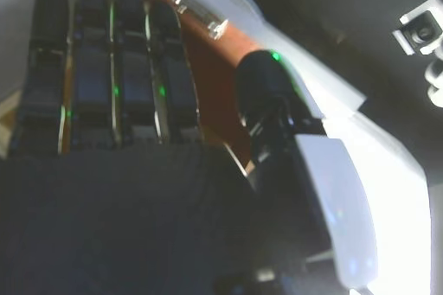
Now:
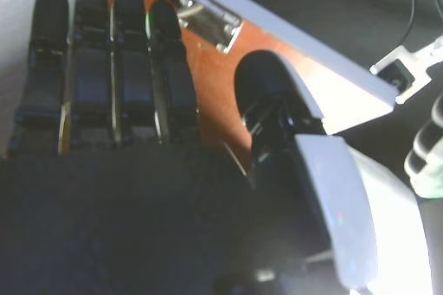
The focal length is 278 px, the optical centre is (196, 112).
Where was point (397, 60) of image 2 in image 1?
[428, 11]
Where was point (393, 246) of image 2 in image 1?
[396, 212]
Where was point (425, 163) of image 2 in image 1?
out of view
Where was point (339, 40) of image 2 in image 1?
[370, 11]
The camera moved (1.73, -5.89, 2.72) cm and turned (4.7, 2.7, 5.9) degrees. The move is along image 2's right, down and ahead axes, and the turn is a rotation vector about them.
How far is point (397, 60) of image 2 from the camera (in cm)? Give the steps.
Match in image 1: (428, 11)
Lens distortion: too large to triangulate
Depth by eye ~ 29.8 cm
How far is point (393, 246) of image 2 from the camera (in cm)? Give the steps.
Match in image 1: (396, 212)
Lens distortion: too large to triangulate
Depth by eye ~ 54.7 cm
